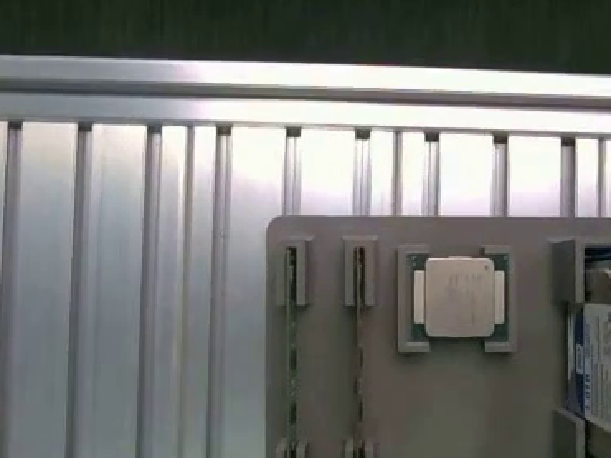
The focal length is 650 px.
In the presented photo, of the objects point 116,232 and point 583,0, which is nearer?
point 116,232

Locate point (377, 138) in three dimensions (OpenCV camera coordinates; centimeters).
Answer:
(4.2, -5.2, 37.7)

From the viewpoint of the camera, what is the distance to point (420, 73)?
14.88 inches

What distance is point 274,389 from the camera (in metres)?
0.361

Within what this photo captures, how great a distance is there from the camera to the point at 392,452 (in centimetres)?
35.1

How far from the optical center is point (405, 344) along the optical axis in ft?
1.134

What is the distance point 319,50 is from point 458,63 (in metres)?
0.260

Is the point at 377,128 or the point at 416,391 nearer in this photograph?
the point at 416,391

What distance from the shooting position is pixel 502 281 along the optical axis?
0.343 metres

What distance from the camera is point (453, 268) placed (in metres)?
0.344

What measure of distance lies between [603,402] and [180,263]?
0.777ft

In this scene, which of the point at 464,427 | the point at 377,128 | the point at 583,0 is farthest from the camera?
the point at 583,0

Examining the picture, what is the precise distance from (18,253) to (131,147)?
8.7 centimetres

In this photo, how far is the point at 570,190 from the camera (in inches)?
14.37

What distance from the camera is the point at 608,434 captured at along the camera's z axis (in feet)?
0.931

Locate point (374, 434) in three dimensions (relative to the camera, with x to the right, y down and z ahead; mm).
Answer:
(38, 113, 352)

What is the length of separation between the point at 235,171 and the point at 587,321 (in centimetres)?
20.9
